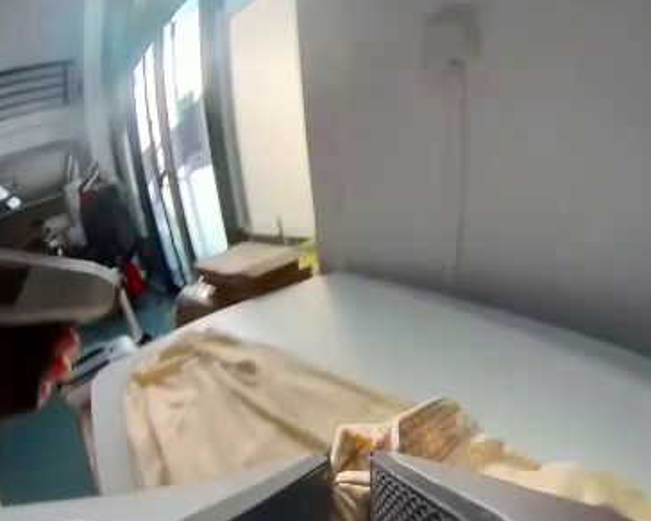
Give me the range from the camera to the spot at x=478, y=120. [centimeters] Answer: The camera is 44.4 cm from the spot at x=478, y=120.
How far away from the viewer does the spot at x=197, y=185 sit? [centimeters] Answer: Maybe 180.9 cm.
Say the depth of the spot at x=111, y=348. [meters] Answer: 1.814 m, roughly.
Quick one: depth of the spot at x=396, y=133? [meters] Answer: About 0.559 m from the camera.
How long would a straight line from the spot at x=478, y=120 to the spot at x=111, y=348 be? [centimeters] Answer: roughly 258.4 cm
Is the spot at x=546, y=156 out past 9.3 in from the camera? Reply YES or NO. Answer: YES.
